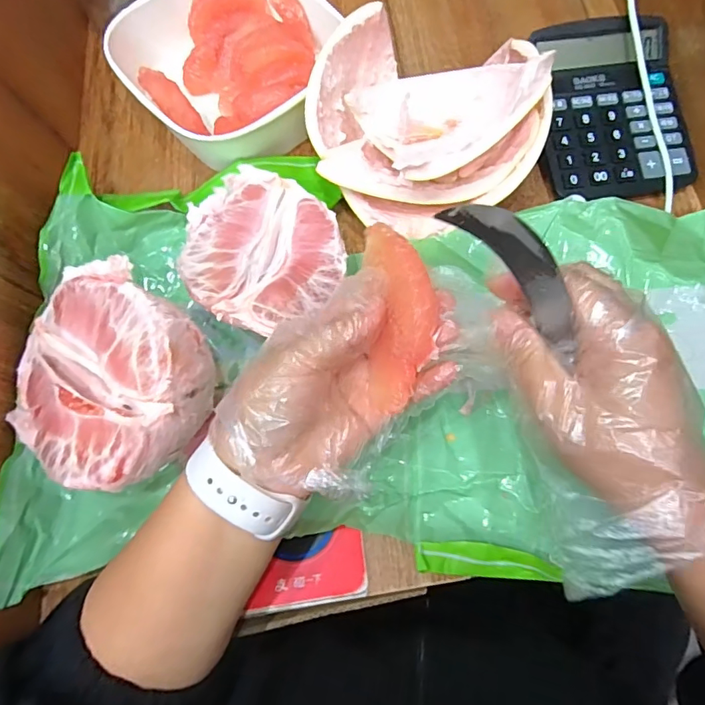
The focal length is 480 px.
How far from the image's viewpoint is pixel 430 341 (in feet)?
0.75

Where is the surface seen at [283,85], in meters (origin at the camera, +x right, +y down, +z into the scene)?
(-0.051, -0.208, 0.374)

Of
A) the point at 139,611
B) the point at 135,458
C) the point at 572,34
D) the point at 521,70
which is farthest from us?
the point at 572,34

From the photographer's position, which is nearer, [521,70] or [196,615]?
[196,615]

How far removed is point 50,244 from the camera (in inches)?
13.39

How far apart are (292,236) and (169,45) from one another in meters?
0.24

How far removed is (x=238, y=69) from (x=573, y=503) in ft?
1.35

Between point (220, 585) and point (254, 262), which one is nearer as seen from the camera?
point (220, 585)

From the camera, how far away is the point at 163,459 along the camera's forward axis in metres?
0.28

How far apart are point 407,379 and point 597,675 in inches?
16.83

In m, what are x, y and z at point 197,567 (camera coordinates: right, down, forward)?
(-0.073, 0.103, 0.240)

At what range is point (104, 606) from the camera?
25.1 cm

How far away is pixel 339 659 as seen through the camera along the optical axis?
275mm

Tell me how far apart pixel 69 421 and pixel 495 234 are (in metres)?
0.25

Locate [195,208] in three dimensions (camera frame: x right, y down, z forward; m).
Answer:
(-0.105, -0.098, 0.335)

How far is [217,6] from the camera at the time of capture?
41.5cm

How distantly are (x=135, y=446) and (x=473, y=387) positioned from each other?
205 mm

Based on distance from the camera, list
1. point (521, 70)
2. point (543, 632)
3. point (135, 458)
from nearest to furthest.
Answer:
point (135, 458) < point (521, 70) < point (543, 632)

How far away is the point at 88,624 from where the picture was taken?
250mm

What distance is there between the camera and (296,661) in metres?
0.28

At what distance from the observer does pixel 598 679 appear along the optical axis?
0.45 m

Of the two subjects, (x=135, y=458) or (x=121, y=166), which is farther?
(x=121, y=166)

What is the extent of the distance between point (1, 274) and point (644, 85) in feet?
1.59
